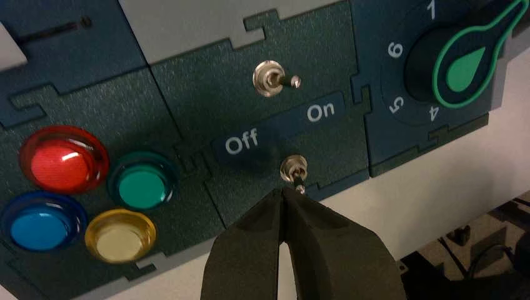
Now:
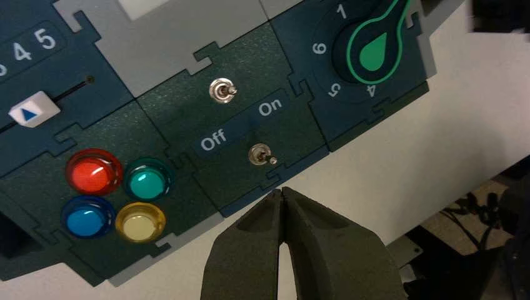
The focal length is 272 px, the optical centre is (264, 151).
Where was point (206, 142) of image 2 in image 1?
[232, 143]
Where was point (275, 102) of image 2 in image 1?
[328, 106]
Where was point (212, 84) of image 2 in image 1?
[258, 66]
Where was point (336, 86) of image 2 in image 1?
[400, 101]
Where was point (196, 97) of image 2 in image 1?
[233, 81]
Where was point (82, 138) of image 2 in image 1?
[56, 108]
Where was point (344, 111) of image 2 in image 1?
[398, 132]
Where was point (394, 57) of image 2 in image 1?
[481, 79]
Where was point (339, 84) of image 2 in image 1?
[403, 98]
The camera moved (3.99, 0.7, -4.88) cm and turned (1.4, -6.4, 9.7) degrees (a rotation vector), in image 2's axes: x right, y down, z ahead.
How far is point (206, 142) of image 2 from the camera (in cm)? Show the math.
Same point in image 1: (232, 143)
Lens distortion: small
Corrected for the turn = (232, 143) rotated by (-1.4, 6.4, -9.7) degrees = (262, 153)
Shift in x = 262 − 206 = 56 px
Pixels from centre = 262 − 264 = -2 px
Depth = (focal length × move right − pixels from centre × move ahead) / shift = (272 × 3.99 − (-2) × (-4.88)) / 56 = (1085.28 − 9.76) / 56 = 1075.52 / 56 = 19.2 cm
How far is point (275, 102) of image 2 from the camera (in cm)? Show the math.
Same point in image 1: (328, 106)
Lens distortion: small
Corrected for the turn = (328, 106) rotated by (-1.4, 6.4, -9.7) degrees = (352, 98)
Shift in x = 352 − 275 = 77 px
Pixels from centre = 352 − 264 = 88 px
Depth = (focal length × move right − pixels from centre × move ahead) / shift = (272 × 3.99 − 88 × (-4.88)) / 77 = (1085.28 − (-429.44)) / 77 = 1514.72 / 77 = 19.7 cm
